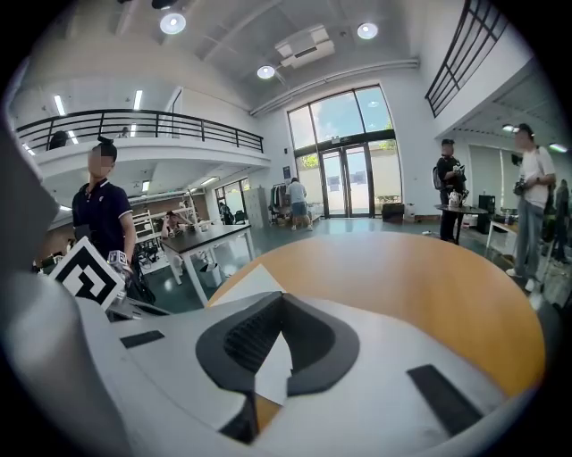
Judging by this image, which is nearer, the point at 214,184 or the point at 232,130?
the point at 232,130

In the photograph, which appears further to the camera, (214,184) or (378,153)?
(214,184)

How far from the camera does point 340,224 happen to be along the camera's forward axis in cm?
351.4

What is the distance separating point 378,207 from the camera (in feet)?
11.352

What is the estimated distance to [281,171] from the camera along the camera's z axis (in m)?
4.539

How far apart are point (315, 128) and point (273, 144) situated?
5.007 ft

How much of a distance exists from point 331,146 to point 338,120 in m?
0.880

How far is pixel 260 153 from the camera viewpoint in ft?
13.795

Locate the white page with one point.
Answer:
[246,282]

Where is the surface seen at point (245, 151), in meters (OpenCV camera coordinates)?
(-1.148, -2.282, 3.660)

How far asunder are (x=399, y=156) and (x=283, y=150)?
3.536 m

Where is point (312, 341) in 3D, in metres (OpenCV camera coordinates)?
(0.027, 0.106, 0.101)

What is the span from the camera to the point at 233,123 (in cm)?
352.2

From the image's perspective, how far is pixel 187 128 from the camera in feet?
7.953

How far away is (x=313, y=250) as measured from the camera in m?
0.563

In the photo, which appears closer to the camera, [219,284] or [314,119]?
[219,284]

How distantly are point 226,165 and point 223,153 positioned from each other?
1.030m

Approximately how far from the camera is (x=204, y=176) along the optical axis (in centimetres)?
432.4
